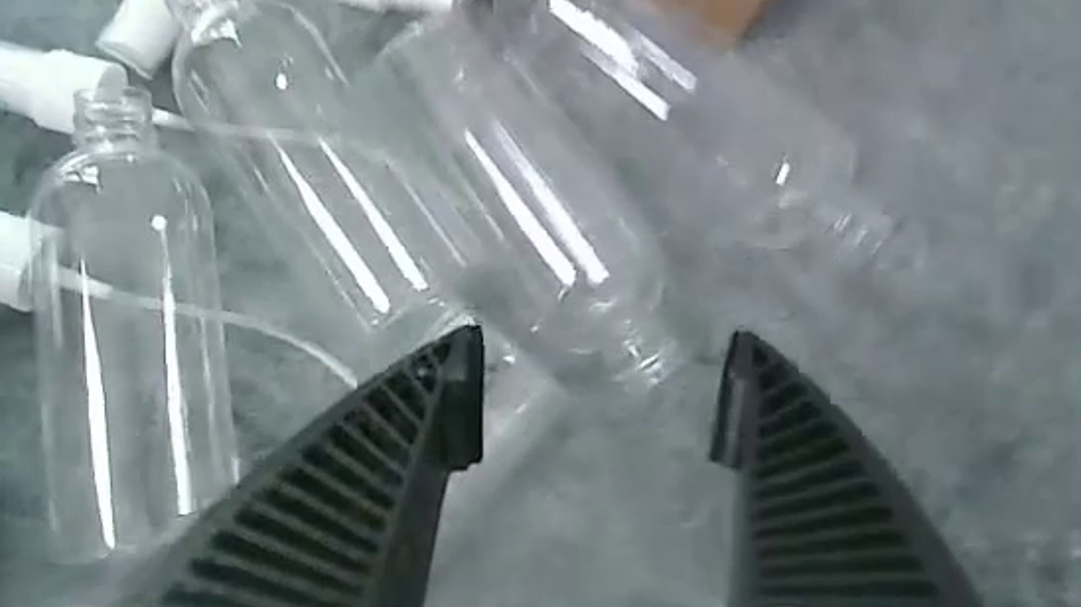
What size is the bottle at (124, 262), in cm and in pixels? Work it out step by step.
Real span ≈ 12.9 cm
Opposite edges: (111, 88), (146, 544)
Apparent span = √((146 − 111)² + (544 − 88)²) = 457 px
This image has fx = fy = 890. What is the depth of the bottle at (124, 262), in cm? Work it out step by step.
Distance from the camera = focal length × real span ÷ apparent span = 890 × 12.9 ÷ 457 = 25.1 cm
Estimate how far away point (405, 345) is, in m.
0.25
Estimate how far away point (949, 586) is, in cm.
8.5
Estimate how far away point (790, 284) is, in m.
0.27
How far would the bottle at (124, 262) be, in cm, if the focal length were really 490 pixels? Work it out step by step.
Distance from the camera = focal length × real span ÷ apparent span = 490 × 12.9 ÷ 457 = 13.8 cm
